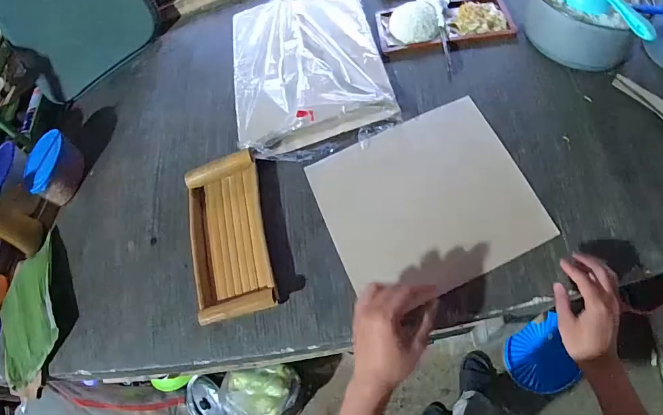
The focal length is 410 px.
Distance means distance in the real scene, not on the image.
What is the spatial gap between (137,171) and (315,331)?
1.543 ft

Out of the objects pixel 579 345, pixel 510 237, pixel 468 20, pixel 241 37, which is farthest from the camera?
pixel 241 37

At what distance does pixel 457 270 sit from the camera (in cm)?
51.8

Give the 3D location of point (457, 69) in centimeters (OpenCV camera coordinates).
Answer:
(20.5, -24.0, 65.7)

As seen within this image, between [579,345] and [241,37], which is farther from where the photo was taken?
[241,37]

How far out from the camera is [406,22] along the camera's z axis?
0.692 meters

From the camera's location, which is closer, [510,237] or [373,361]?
[373,361]

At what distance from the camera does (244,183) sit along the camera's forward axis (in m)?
0.651

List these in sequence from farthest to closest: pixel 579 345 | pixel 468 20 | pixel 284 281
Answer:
1. pixel 468 20
2. pixel 284 281
3. pixel 579 345

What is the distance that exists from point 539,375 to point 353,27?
103.4cm

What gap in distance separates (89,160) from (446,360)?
1.255 m

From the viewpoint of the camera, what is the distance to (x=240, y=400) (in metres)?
1.156

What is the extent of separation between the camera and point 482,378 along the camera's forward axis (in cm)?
121.2

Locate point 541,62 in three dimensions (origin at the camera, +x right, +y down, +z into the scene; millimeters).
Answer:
(352, -264, 627)

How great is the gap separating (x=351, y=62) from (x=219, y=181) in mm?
295

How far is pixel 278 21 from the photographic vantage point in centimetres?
78.2

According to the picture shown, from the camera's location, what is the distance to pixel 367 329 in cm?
43.9

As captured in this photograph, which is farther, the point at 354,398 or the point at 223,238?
the point at 223,238

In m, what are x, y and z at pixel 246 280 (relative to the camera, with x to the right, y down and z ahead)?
(-0.128, 0.103, 0.595)

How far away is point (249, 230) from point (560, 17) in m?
0.587

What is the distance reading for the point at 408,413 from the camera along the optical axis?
4.340 feet

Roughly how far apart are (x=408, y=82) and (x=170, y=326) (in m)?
0.550

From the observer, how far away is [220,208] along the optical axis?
0.651 m
